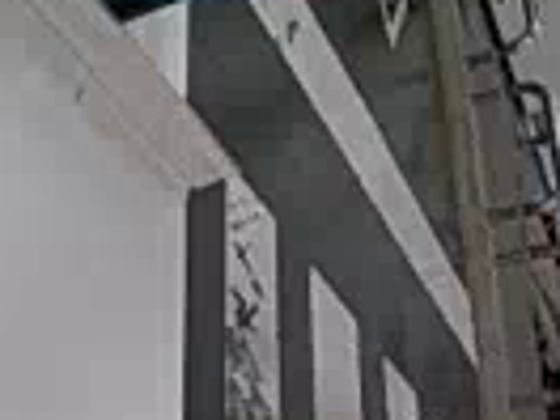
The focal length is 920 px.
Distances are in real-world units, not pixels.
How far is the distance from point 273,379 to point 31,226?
8.290 feet

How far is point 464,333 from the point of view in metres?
6.436

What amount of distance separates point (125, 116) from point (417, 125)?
5826 millimetres

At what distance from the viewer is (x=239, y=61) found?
10.875ft

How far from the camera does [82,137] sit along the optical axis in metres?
0.546

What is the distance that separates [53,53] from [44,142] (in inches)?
2.43

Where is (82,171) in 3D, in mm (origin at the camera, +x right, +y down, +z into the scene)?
(-115, -23, 537)

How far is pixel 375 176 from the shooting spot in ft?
16.023

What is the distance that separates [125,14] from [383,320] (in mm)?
3968

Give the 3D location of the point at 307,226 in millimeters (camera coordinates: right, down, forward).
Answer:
(87, 69, 3621)

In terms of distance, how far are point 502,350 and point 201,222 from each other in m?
4.515

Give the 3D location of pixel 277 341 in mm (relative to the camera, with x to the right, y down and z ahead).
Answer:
(-14, 428, 3046)

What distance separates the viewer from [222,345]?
8.557 feet

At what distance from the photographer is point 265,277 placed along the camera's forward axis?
10.036 ft

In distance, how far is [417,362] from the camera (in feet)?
16.082

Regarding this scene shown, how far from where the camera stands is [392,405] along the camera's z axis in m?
4.235

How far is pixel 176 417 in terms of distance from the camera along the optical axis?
0.579m
